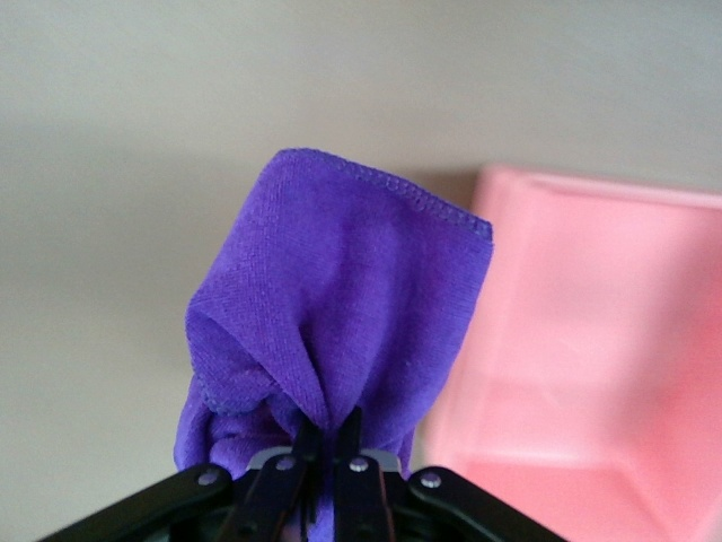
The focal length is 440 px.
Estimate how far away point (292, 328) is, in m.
0.153
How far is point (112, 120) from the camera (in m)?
0.321
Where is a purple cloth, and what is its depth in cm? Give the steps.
Pixel: (332, 305)
Endpoints: (197, 290), (445, 377)
Span in pixels = sqrt((445 - 197)**2 + (377 - 290)**2) = 263 px
Actual span ~ 9.3 cm
Distance = focal length * actual span / span in pixels = 440 * 9.3 / 263 = 15.6 cm
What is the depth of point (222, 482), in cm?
10.9
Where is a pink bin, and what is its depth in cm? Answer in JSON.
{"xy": [578, 409], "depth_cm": 43.9}
